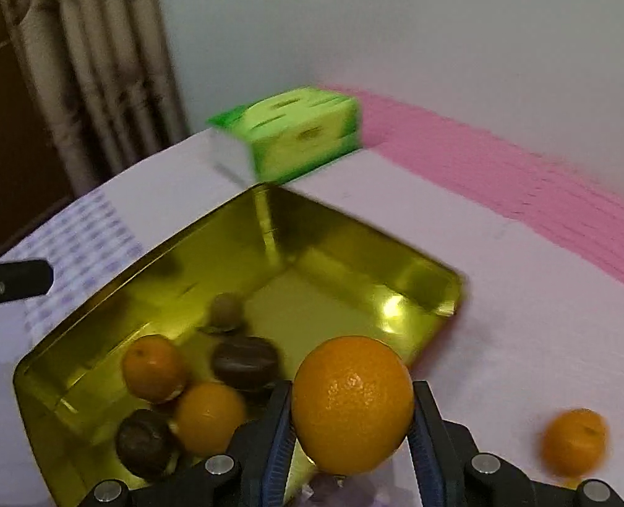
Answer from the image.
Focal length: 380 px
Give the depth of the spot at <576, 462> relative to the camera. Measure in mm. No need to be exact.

I'd say 132 millimetres.

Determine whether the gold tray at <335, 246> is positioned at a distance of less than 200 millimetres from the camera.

No

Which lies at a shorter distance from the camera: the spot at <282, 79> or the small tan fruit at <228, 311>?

The small tan fruit at <228, 311> sits closer.

